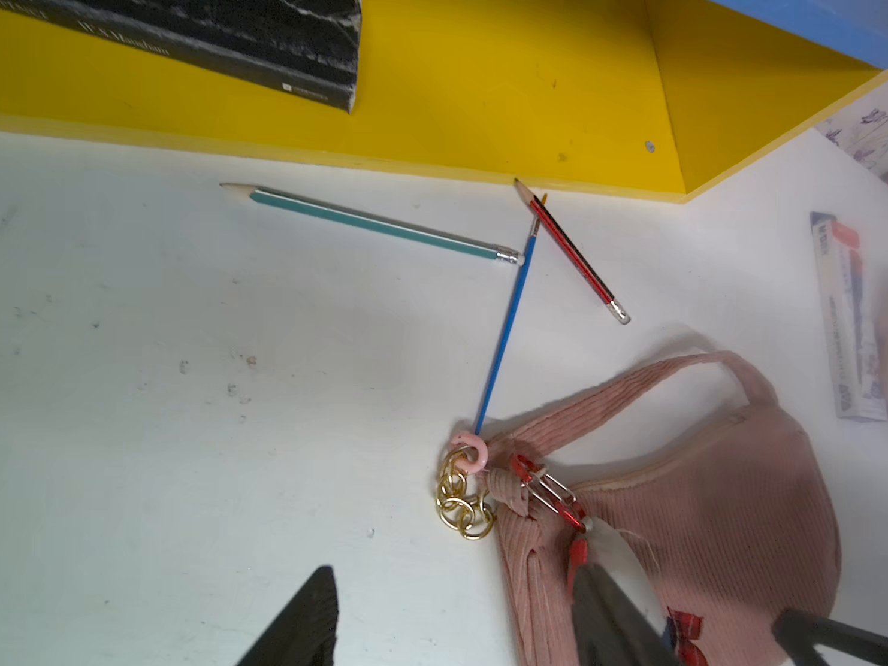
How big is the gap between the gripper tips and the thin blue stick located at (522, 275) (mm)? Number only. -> 193
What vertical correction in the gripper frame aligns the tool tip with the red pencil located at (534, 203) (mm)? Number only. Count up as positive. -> 52
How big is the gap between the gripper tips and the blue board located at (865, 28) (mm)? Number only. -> 284
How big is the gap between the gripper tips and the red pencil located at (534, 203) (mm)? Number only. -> 225
